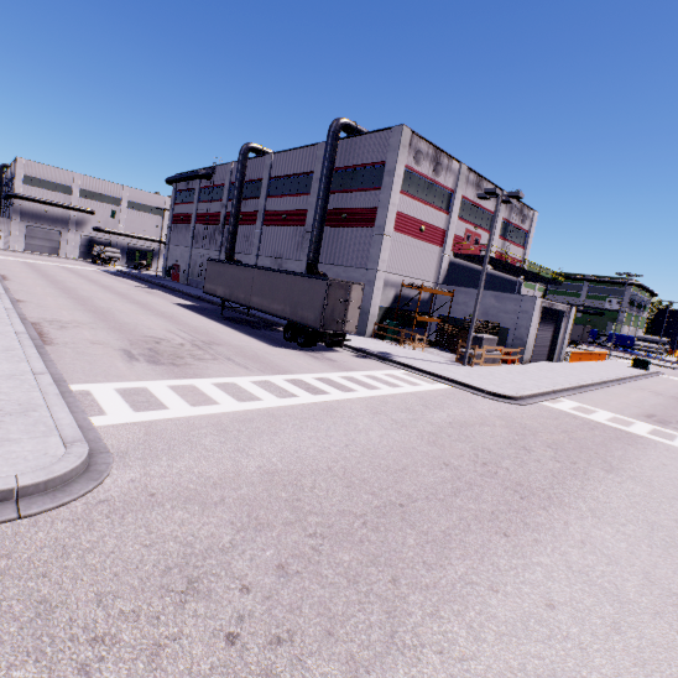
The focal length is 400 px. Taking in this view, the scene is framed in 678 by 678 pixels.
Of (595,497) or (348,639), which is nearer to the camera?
(348,639)

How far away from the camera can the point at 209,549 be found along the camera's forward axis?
5370mm

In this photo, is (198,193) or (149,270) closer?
(198,193)

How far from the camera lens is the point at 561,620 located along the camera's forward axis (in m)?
5.38

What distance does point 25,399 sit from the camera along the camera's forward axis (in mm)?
8247

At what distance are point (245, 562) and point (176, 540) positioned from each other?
102cm

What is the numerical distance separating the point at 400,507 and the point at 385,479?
3.27ft

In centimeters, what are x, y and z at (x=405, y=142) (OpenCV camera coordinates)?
(459, -1373, 2719)

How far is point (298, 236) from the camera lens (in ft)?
114

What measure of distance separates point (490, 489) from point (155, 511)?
664 centimetres

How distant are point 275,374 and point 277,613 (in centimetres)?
1071

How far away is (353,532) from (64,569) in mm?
3833

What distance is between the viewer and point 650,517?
883 centimetres

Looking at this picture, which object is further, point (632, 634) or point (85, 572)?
point (632, 634)

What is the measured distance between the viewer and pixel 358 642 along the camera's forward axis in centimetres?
445

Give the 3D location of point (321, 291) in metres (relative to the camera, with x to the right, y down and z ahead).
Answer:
(-0.95, -2.55, 20.61)

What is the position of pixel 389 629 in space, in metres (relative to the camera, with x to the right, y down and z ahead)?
(0.57, 3.31, 4.71)

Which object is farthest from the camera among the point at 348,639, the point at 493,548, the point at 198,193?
the point at 198,193

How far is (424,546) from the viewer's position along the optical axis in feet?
20.9

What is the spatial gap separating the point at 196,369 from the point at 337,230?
20.7 metres

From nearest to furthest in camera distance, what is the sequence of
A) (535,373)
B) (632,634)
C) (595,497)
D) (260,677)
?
(260,677)
(632,634)
(595,497)
(535,373)

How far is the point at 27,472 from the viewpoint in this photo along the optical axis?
578 centimetres

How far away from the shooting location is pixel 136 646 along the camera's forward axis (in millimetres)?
3916
